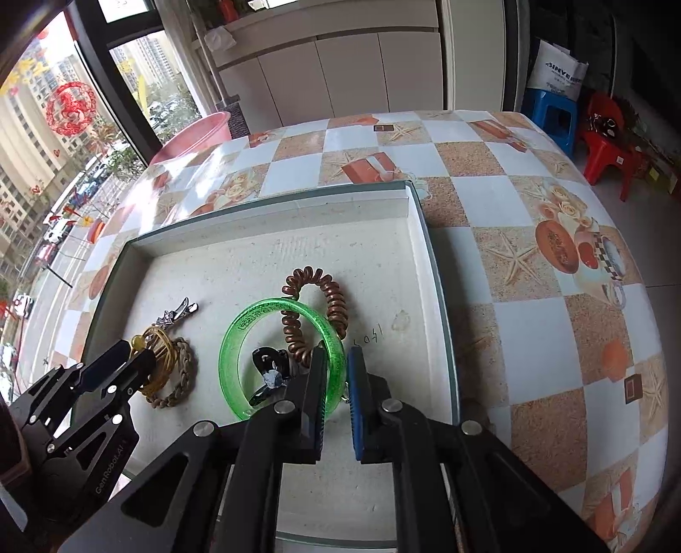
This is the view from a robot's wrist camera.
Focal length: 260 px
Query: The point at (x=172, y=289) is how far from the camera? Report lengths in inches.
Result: 8.2in
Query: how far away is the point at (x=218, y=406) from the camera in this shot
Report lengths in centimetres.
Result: 14.5cm
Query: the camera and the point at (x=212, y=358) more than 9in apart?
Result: Nope
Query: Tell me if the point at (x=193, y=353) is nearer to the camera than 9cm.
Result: Nope
